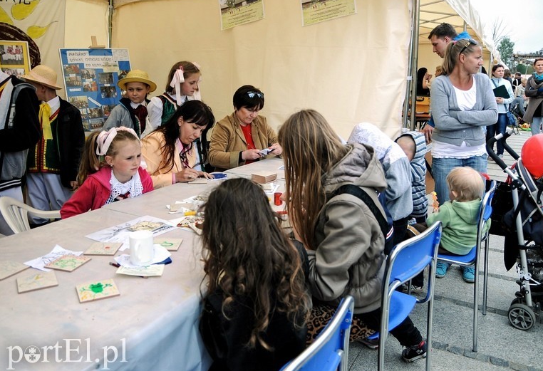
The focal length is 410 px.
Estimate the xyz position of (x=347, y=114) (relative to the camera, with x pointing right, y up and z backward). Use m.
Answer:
(0.71, 0.66, -3.86)

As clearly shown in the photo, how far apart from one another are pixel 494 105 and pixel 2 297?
305 centimetres

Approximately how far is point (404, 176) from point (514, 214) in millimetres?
751

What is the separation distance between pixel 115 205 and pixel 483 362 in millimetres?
2086

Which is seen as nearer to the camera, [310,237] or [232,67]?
[310,237]

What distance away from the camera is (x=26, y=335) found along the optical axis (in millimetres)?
1055

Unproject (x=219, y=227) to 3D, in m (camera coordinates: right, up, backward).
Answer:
(-0.15, -0.12, -1.18)

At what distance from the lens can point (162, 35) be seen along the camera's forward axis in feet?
16.5

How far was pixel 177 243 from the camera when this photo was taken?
1.67 m

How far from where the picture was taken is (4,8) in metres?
4.08

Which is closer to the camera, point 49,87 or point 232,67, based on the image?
point 49,87

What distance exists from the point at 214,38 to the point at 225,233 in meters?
3.93

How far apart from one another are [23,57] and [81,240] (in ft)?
10.3

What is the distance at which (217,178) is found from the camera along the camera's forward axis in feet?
9.48

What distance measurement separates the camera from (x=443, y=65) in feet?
9.79

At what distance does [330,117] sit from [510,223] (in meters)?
1.98

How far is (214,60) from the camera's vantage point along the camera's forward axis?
15.4 feet

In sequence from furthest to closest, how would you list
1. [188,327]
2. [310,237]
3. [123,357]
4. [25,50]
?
[25,50] → [310,237] → [188,327] → [123,357]

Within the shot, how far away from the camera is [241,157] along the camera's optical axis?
342cm

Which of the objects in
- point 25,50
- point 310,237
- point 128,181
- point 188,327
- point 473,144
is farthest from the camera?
point 25,50

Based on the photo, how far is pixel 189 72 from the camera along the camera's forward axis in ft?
12.3

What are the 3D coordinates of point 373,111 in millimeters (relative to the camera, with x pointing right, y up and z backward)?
(909, 663, -3709)

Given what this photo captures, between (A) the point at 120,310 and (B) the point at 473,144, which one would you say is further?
(B) the point at 473,144
